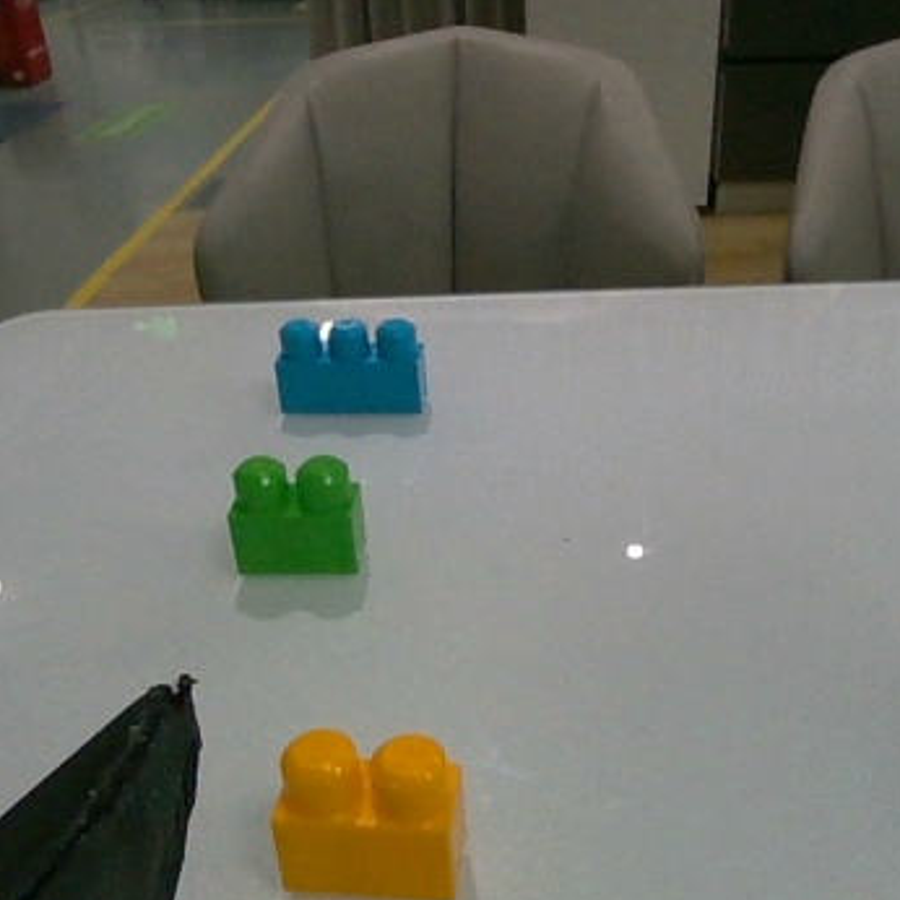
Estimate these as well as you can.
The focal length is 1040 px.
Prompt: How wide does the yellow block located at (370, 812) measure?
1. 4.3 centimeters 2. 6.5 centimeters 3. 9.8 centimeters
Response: 2

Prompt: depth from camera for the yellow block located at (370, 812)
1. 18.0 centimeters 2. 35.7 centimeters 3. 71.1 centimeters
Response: 2

